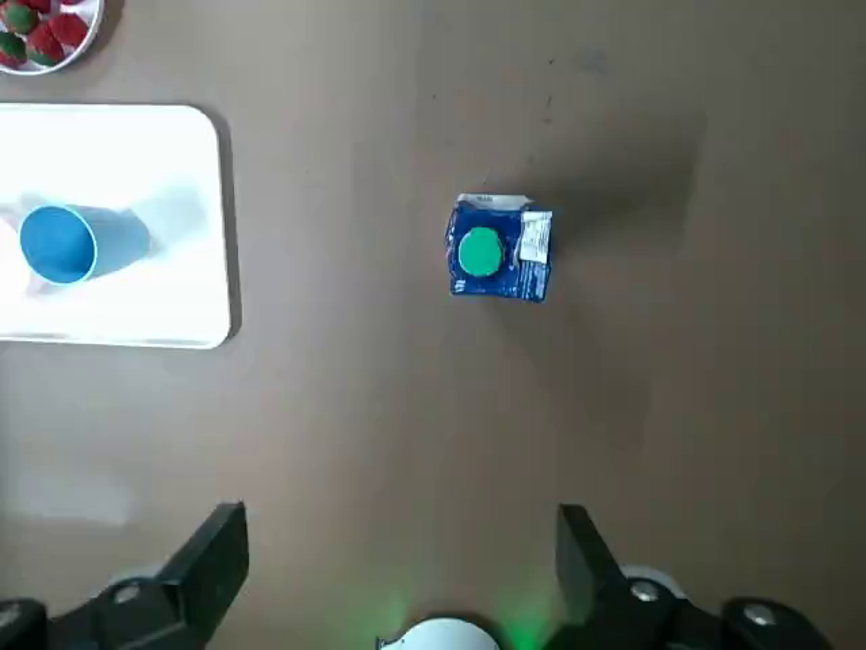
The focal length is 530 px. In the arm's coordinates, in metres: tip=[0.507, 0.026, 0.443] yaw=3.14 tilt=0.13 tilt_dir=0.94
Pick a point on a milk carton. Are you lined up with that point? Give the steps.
Milk carton: pixel (498, 248)
Spot straight below the gripper: (458, 289)
Gap right in the picture ≈ 0.036 m
Gap up in the picture ≈ 0.059 m
Picture right, in the arm's axes = (cos(yaw), sin(yaw)) = (cos(3.14), sin(3.14)) = (-1.000, 0.002)
Picture up, in the arm's axes = (-sin(yaw), cos(yaw)) = (-0.002, -1.000)
Move = gap right * picture right + gap up * picture up = 0.036 * (-1.000, 0.002) + 0.059 * (-0.002, -1.000) = (-0.036, -0.059) m
New position = tip + move = (0.507, 0.026) + (-0.036, -0.059) = (0.471, -0.033) m
Length of the move = sqrt((-0.036)^2 + (-0.059)^2) = 0.069 m
Lined up (within 0.02 m)? 0.069 >= 0.02, so no
